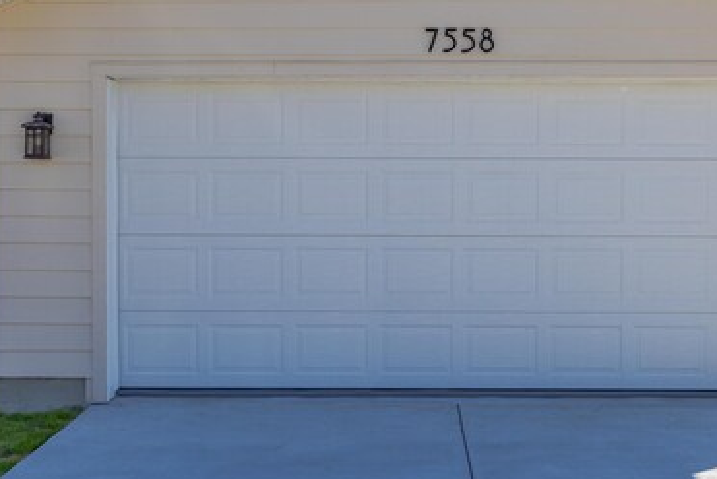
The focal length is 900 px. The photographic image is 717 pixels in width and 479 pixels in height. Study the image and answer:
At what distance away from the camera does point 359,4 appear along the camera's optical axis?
6.63 metres

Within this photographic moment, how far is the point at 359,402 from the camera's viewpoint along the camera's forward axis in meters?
6.75

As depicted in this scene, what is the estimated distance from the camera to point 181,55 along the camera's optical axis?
6.74 m

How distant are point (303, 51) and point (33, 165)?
84.7 inches

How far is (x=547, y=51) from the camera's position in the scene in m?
6.54

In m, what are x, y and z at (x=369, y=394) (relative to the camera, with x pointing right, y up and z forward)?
(0.09, -1.17, 6.87)

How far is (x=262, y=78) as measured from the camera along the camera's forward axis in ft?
22.2

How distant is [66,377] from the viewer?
6.84m

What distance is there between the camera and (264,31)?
6678mm

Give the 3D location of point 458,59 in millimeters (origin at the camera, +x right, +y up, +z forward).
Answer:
(739, 1333, 6592)

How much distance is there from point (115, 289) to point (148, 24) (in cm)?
199

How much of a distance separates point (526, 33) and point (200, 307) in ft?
10.5

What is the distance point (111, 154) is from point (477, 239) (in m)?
2.82

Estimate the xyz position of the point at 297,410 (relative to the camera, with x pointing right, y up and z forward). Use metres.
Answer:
(-0.43, -1.22, 6.56)

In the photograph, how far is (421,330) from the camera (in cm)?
689

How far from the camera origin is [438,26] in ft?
21.6

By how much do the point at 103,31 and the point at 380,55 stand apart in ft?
6.72

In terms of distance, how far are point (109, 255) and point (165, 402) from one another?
46.0 inches
